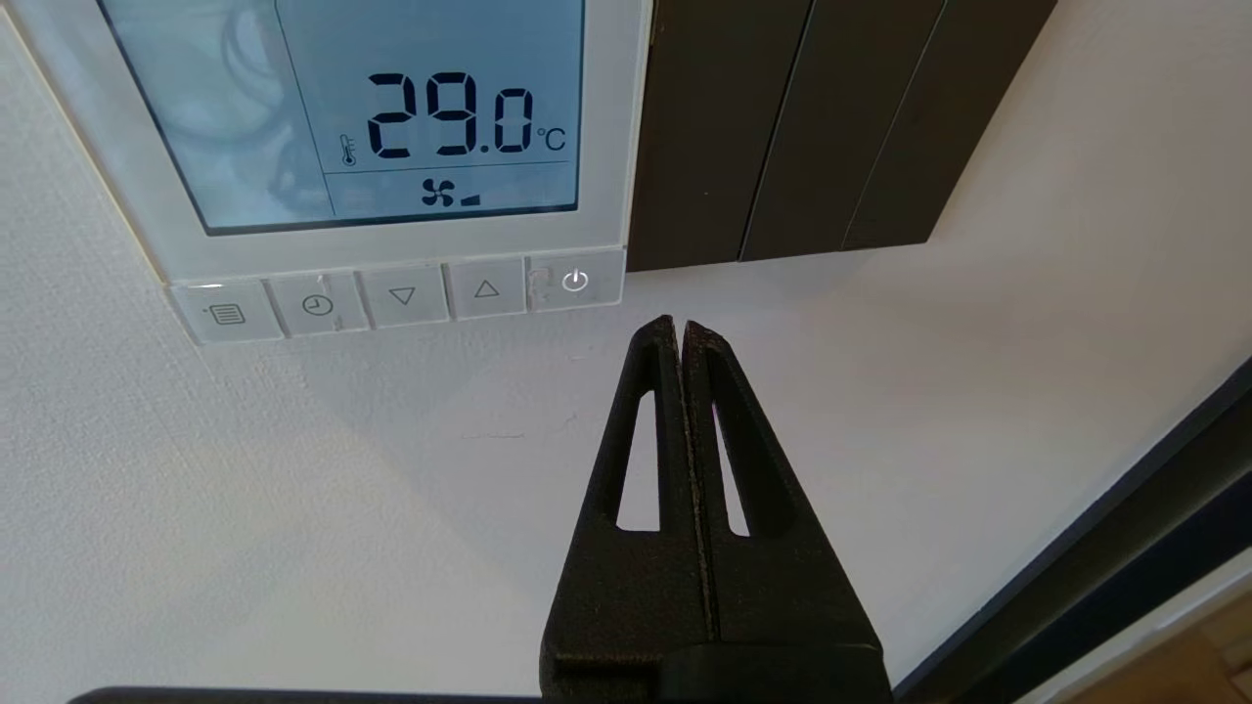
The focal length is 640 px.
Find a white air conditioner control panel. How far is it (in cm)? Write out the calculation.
Pixel: (627, 126)
Edges: (102, 172), (634, 172)
Apparent size = 634 - 102 = 532 px
Actual size ~ 8.9 cm
Depth = focal length * actual size / apparent size = 640 * 8.9 / 532 = 10.7 cm
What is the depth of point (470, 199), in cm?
12.3
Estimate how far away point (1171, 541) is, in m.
0.595
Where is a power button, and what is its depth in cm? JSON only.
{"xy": [574, 281], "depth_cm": 14.0}
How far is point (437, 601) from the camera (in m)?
0.247
